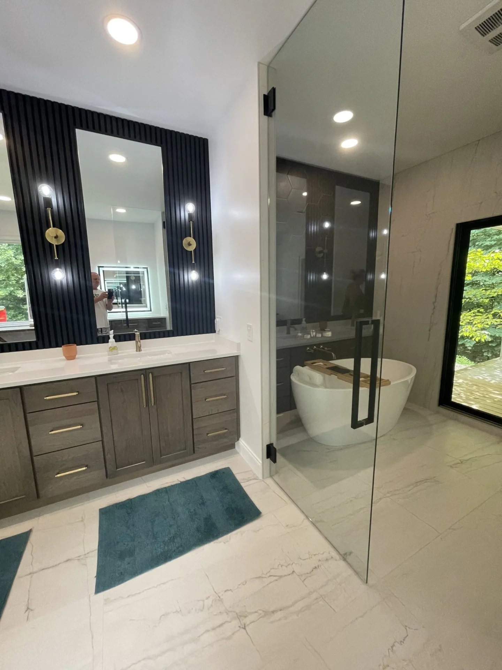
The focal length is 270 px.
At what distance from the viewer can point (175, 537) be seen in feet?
5.41

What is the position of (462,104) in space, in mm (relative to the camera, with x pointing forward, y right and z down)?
(2150, 1713, -1862)

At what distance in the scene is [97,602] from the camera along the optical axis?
131cm

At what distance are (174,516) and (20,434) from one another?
1114 millimetres

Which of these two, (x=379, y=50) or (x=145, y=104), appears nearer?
(x=379, y=50)

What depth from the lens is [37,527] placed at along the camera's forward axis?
173 centimetres

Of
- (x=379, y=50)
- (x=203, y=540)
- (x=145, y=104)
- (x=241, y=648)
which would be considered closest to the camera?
(x=241, y=648)

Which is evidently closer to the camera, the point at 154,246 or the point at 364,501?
the point at 364,501

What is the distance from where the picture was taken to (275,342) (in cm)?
202

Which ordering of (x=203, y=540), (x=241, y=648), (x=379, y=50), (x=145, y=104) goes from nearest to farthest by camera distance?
(x=241, y=648)
(x=379, y=50)
(x=203, y=540)
(x=145, y=104)

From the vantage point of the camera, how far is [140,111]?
6.92ft

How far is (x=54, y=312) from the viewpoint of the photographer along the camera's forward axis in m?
2.12

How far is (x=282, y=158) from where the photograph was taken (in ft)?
6.35

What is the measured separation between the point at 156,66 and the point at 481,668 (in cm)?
344

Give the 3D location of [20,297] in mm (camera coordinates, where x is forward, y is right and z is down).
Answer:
(2020, -1751, -285)

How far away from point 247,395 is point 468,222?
292 centimetres

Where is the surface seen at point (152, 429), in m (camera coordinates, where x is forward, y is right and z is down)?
(2.06, -0.76, 0.73)

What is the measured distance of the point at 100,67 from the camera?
1.68 metres

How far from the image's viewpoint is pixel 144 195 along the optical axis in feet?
7.72

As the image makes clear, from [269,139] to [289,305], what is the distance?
116 centimetres

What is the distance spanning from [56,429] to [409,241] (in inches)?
159

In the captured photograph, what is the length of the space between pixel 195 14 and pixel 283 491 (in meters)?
2.97

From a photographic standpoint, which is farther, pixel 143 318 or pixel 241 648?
pixel 143 318
